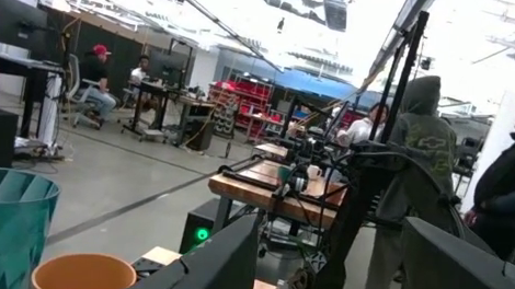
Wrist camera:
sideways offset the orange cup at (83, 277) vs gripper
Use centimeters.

21.8 centimetres to the left.

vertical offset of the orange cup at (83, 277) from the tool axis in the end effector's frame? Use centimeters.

15.1 centimetres down.

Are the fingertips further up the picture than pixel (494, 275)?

Yes.

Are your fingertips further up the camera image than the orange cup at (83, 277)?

Yes.

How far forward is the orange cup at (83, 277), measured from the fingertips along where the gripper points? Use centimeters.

18.0 centimetres.

